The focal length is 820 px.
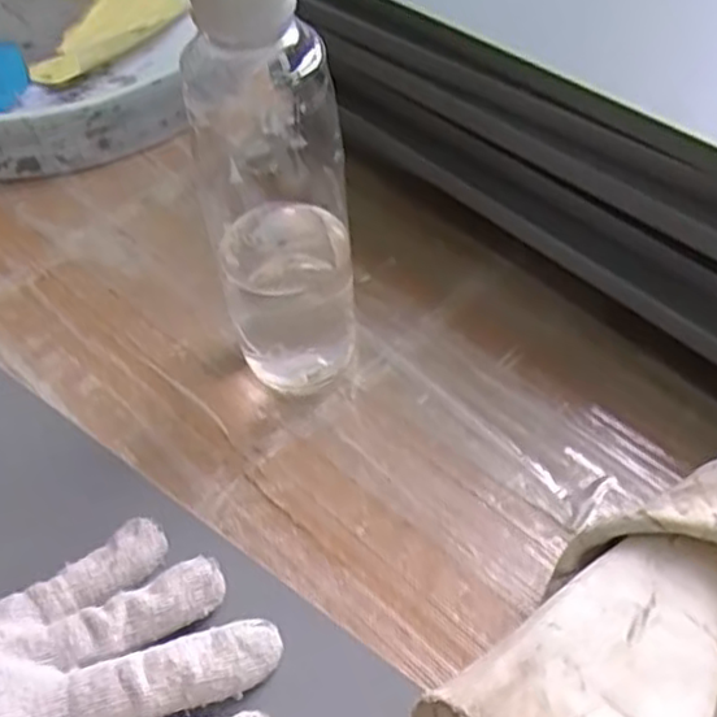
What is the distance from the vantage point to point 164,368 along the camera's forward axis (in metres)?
0.394

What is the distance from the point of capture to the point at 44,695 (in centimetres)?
25.9

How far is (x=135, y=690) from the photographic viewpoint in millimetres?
262

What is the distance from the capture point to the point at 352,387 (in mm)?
386

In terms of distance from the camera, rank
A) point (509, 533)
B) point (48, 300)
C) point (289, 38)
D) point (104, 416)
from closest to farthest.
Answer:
1. point (289, 38)
2. point (509, 533)
3. point (104, 416)
4. point (48, 300)

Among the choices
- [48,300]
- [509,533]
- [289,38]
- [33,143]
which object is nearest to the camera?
[289,38]

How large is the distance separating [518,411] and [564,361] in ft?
0.118

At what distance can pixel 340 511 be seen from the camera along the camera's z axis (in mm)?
341

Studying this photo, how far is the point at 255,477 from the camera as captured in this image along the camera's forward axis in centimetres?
35.3

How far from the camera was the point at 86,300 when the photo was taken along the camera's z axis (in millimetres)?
427

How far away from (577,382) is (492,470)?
62 mm

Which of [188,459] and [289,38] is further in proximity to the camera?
[188,459]

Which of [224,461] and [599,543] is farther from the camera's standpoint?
[224,461]

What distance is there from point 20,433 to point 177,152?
0.638 feet

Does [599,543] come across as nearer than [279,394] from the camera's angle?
Yes

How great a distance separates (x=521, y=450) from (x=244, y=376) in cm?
13.1

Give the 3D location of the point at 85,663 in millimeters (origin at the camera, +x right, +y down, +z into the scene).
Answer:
(-93, 103, 271)

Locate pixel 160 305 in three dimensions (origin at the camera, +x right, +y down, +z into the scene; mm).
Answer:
(-100, -26, 418)

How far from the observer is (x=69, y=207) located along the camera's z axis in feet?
1.574

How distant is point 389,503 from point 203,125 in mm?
166

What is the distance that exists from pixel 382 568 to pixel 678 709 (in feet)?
0.392

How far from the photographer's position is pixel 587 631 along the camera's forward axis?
10.45 inches

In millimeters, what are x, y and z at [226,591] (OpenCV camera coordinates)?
(-49, 87, 300)
